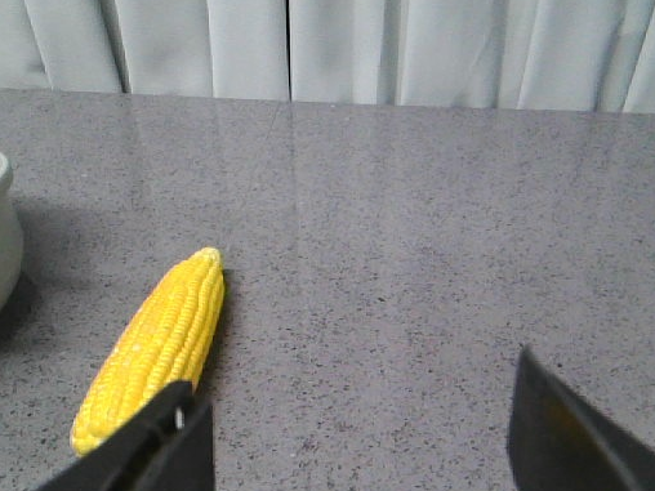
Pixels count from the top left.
Teleop check — nudging the hand 0.34 meters forward, would it still be short of the bright yellow corn cob located at (161, 348)?
Answer: No
Relative to the TCP, is the bright yellow corn cob located at (161, 348) off to the right?
Answer: No
